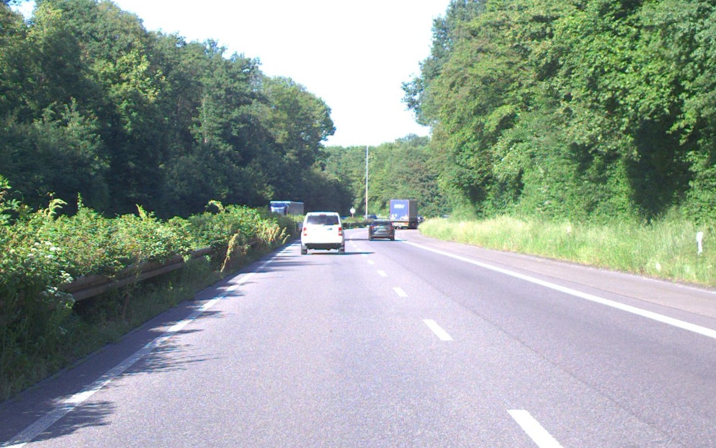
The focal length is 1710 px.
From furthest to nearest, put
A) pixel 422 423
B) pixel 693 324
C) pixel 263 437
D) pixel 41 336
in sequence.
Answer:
pixel 693 324
pixel 41 336
pixel 422 423
pixel 263 437

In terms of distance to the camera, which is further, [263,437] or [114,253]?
[114,253]

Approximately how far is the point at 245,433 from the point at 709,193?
4381 cm

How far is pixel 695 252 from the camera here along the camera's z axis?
40.2 meters

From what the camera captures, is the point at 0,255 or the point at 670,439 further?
the point at 0,255

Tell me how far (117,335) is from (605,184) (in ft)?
189

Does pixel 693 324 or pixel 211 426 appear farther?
pixel 693 324

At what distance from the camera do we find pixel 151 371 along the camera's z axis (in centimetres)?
1632

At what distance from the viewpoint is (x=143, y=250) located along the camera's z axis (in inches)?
985

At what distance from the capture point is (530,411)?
1312cm

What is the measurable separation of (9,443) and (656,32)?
1722 inches

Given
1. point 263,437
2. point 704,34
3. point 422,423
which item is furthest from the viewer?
point 704,34

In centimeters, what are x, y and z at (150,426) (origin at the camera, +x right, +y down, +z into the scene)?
(-147, 142, 1205)

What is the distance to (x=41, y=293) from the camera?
667 inches

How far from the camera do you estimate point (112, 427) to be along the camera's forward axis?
1199 cm

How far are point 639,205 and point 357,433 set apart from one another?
59.1m

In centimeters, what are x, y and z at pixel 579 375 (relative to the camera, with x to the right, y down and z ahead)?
(209, 142, 1613)

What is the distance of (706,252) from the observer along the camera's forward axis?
134 feet

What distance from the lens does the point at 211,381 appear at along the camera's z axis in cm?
1534

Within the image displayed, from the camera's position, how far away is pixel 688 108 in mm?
51404

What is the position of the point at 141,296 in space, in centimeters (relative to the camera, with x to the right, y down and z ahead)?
(-309, 102, 2426)

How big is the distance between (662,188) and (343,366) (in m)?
49.4

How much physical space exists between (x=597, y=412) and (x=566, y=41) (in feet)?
188
